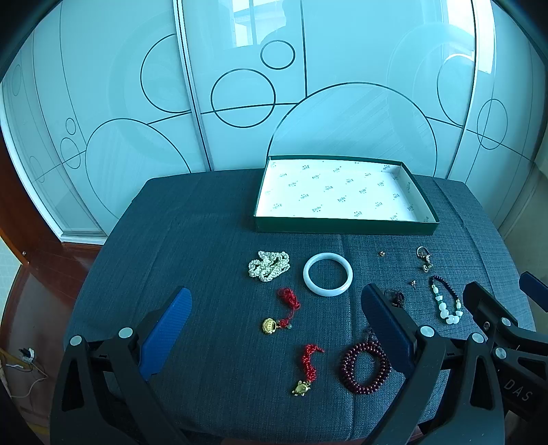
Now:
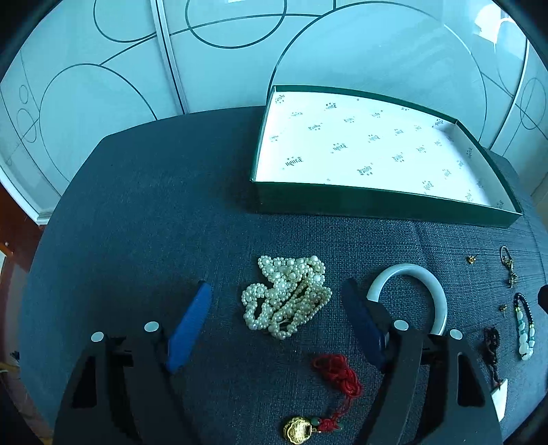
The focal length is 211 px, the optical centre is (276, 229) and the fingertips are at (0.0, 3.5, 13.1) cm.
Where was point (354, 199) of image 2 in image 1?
[307, 224]
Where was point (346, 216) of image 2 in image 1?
[301, 232]
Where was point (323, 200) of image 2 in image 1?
[290, 225]
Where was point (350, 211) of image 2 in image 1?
[303, 230]
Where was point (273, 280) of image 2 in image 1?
[263, 258]
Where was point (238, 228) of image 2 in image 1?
[247, 239]
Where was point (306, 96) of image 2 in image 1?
[290, 161]
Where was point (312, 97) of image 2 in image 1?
[294, 162]
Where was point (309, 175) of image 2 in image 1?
[284, 213]
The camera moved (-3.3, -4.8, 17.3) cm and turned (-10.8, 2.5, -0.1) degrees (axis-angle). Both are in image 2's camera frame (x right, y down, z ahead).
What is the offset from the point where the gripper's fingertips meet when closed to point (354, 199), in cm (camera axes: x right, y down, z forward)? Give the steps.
In image 1: (307, 224)
Lens distortion: too large to triangulate
Estimated depth ~ 14.3 cm
Right of the camera ~ 5.6 cm
Down from the camera ~ -2.2 cm
Offset = (right, down, depth) - fingertips = (5.6, -2.2, 14.3) - (0.0, 3.5, 13.1) = (5.6, -5.7, 1.2) cm
Would the fingertips close on that exact spot? no
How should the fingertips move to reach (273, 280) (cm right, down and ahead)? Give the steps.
In image 1: (263, 258)
Lens distortion: small
With the camera's turn undone = (263, 258) rotated by (10.8, -2.5, 0.1) degrees = (254, 218)
Shift in y = 218 - 280 = -62 px
Pixels from centre = 218 - 229 = -11 px
Depth = (focal length * move down - pixels from centre * move ahead) / shift = (211 * (-4.8) - (-11) * 17.3) / (-62) = (-1012.8 - (-190.3)) / (-62) = -822.5 / (-62) = 13.3 cm
Right of the camera = (x - centre x) * depth / focal length = (273 - 276) * 13.3 / 211 = -0.2 cm
Down from the camera = (y - centre y) * depth / focal length = (280 - 229) * 13.3 / 211 = 3.2 cm
Offset = (right, down, depth) - fingertips = (-0.2, 3.2, 13.3) - (0.0, 3.5, 13.1) = (-0.2, -0.3, 0.2) cm
Would the fingertips close on that exact spot? yes
